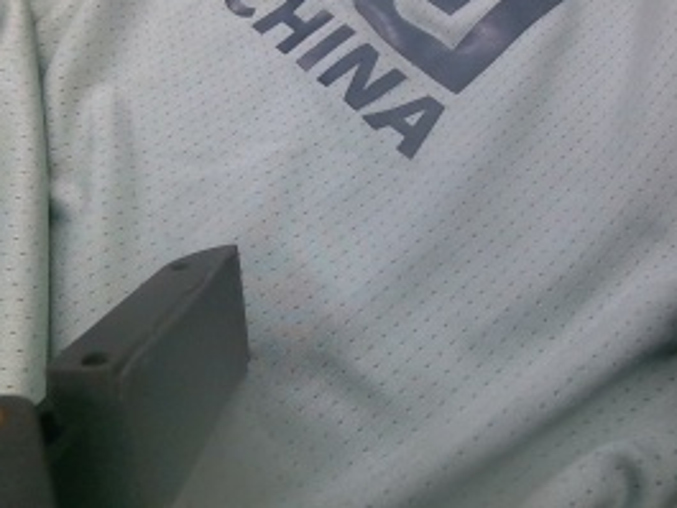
Operator: What's the distance to the surface at (42,231) from the camera position? A rough figure will do.
Robot: 17 cm
Operator: Range to the logo located at (402,39)? A rough figure will do.
Robot: 18 cm
Operator: dist the surface at (397,279) to the logo located at (402,39)? A rough figure will do.
Robot: 9 cm
Operator: What's the range from the camera to the surface at (560,34)? A rough figure will do.
Robot: 16 cm
